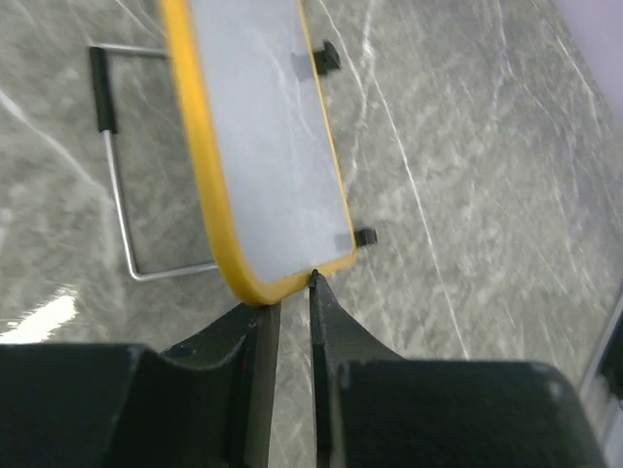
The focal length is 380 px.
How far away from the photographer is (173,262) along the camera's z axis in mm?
248

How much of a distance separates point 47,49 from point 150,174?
9.4cm

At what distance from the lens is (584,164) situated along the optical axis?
506mm

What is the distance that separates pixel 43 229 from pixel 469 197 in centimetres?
36.2

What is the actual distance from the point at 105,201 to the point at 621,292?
61.3 centimetres

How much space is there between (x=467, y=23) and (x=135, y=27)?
0.361 metres

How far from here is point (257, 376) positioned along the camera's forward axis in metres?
0.088

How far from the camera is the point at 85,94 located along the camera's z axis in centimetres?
23.7

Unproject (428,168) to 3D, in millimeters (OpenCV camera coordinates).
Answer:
(115, -66, 368)

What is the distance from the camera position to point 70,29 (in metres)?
0.238

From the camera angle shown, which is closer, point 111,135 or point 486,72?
point 111,135

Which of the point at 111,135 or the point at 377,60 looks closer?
the point at 111,135

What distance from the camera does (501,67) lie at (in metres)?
0.450

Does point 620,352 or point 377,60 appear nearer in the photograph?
point 377,60

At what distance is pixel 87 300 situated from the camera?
0.222 meters

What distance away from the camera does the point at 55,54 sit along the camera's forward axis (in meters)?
0.233

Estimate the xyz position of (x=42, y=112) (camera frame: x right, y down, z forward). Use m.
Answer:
(-0.160, -0.074, 0.225)
